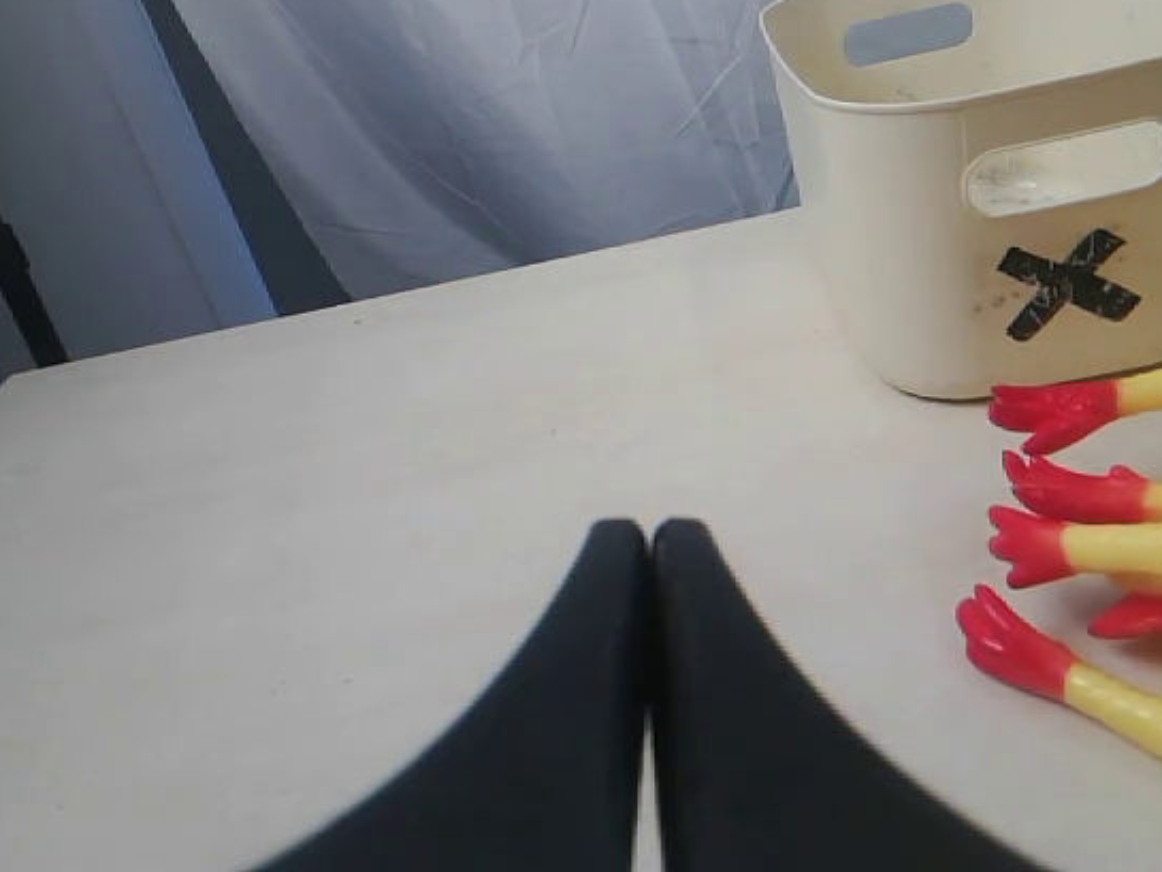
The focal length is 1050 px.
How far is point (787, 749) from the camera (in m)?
0.073
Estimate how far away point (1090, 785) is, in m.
0.302
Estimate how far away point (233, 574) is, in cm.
46.9
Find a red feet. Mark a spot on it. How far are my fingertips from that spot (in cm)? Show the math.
Where the fingertips would meet: pixel (656, 592), depth ~ 12.0 cm
Red feet: pixel (1058, 414), depth ~ 32.5 cm
Forward = object depth - fingertip depth = 32.5 - 12.0 = 20.5 cm
Right of the fingertips ~ 12.7 cm
Down from the fingertips ~ 0.0 cm
Total distance = sqrt(forward**2 + right**2 + down**2) = sqrt(20.5**2 + 12.7**2 + 0.0**2) = 24.1 cm
